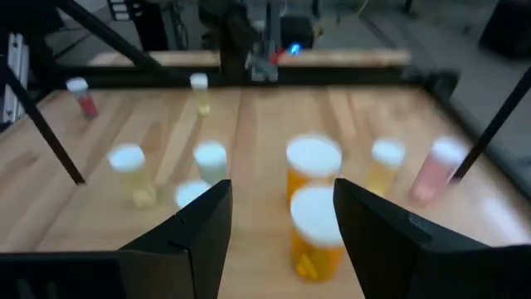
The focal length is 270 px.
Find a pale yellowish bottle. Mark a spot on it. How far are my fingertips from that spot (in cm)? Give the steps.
Where the fingertips would meet: pixel (289, 193), depth ≈ 10.9 cm
Pale yellowish bottle: pixel (197, 78), depth ≈ 42.8 cm
Ahead = object depth - fingertip depth = 42.8 - 10.9 = 31.9 cm
Right of the fingertips ≈ -11.3 cm
Down from the fingertips ≈ -12.8 cm
Distance = √(ahead² + right² + down²) = √(31.9² + (-11.3)² + (-12.8)²) = 36.2 cm
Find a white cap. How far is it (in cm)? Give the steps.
Position in the image: (314, 218)
Edge pixels: (309, 185), (320, 246)
Span in pixels = √((320 - 309)² + (246 - 185)²) = 62 px
Real span ≈ 4.2 cm
Distance = focal length × real span / span in pixels = 270 × 4.2 / 62 = 18.3 cm
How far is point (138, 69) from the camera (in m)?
0.546
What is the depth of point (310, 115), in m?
0.452
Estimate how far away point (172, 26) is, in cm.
143.6
